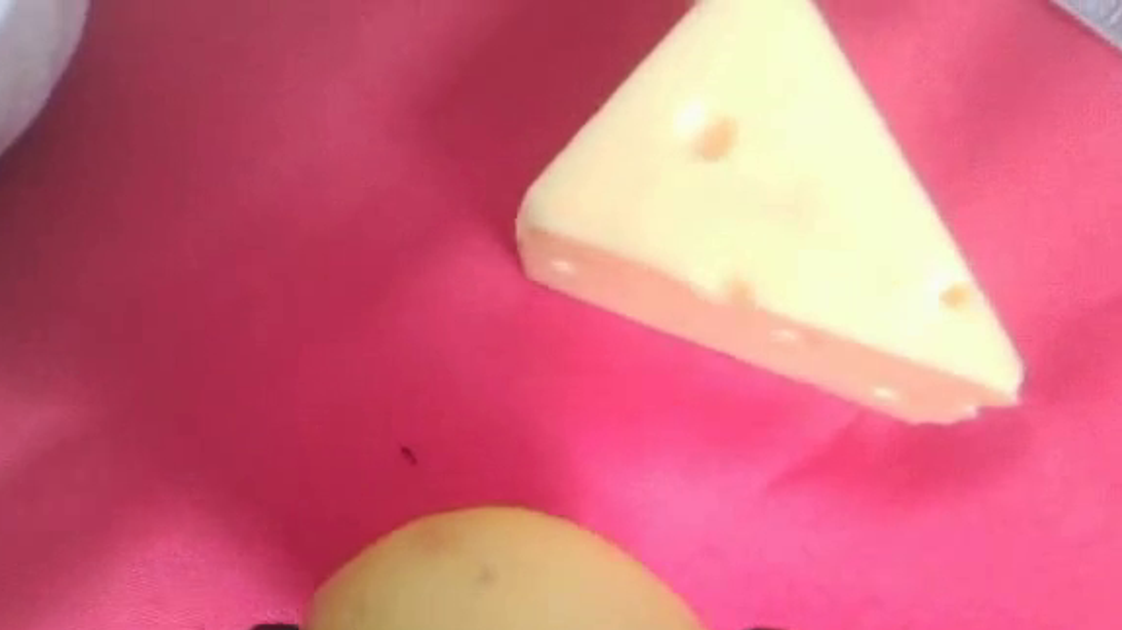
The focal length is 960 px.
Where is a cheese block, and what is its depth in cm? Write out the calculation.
Pixel: (736, 205)
Edge pixels: (747, 362), (854, 75)
Span in pixels = sqrt((854 - 747)^2 + (362 - 75)^2) = 306 px
True span ≈ 4.4 cm
Depth = focal length * true span / span in pixels = 960 * 4.4 / 306 = 13.8 cm
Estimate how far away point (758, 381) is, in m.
0.156
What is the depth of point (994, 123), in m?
0.158
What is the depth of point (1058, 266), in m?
0.156
